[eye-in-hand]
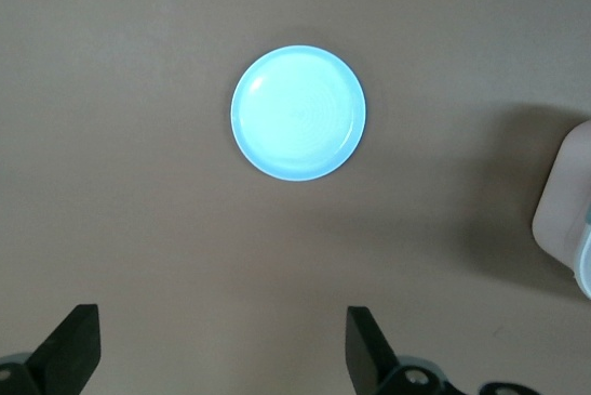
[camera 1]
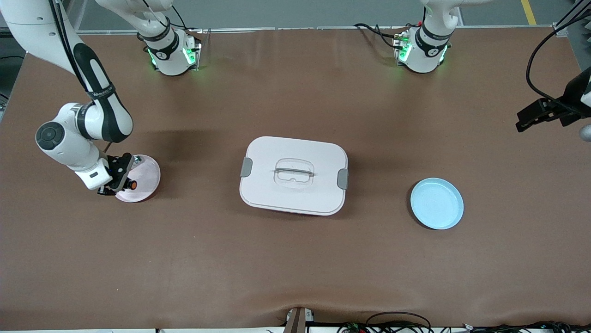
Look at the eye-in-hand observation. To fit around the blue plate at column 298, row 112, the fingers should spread 19 cm.
